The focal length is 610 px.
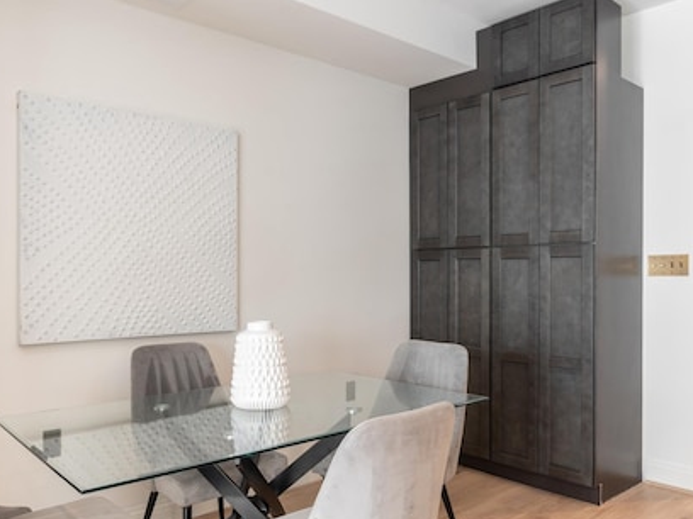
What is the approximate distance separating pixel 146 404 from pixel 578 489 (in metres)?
2.31

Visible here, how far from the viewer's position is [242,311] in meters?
3.24

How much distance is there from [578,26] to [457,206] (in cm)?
118

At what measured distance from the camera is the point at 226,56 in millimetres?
3238

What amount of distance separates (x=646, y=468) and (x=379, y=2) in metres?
2.99

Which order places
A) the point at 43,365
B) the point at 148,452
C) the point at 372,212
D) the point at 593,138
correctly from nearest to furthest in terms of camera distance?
the point at 148,452, the point at 43,365, the point at 593,138, the point at 372,212

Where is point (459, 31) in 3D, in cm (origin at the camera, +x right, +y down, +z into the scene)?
(66, -134, 371)

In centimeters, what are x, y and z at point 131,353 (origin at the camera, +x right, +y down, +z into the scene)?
(-97, 43, 272)

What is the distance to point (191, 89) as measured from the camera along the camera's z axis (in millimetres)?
3094

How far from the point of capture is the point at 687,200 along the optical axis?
344 centimetres

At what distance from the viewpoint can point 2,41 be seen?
251 cm

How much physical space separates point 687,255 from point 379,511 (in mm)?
2805

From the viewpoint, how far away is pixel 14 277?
8.20 ft

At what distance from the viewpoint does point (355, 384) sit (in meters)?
2.63

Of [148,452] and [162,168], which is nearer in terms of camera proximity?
[148,452]

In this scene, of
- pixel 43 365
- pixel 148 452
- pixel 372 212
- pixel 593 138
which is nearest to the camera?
pixel 148 452

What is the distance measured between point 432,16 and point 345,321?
1820mm

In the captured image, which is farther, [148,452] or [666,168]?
[666,168]

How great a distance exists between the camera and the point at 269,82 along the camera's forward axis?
342 cm

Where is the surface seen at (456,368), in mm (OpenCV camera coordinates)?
(482, 486, 2703)

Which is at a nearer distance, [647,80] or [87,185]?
[87,185]

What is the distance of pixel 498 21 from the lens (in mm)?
3734

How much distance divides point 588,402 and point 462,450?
923 millimetres
